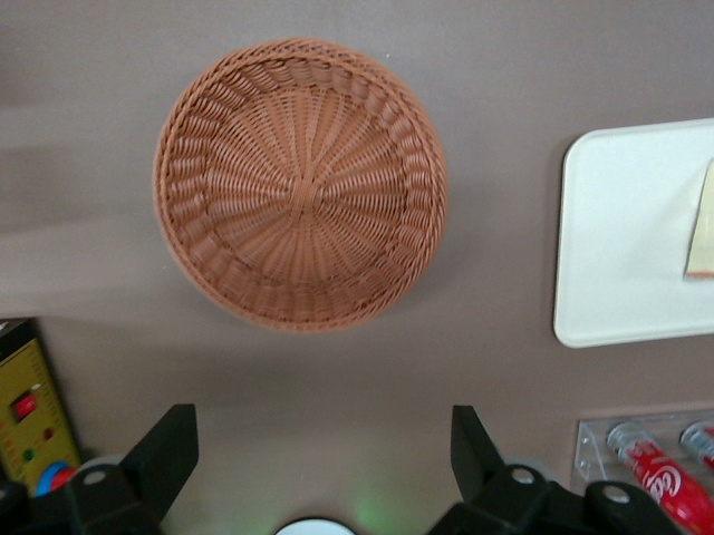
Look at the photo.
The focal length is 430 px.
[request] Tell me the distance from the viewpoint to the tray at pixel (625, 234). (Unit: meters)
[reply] 0.512
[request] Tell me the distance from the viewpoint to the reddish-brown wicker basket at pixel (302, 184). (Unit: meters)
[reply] 0.467
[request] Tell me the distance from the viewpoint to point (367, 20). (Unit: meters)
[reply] 0.427
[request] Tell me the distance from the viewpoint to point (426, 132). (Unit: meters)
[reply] 0.407
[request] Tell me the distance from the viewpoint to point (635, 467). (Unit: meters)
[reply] 0.564
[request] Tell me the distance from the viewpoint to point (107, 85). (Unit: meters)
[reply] 0.441
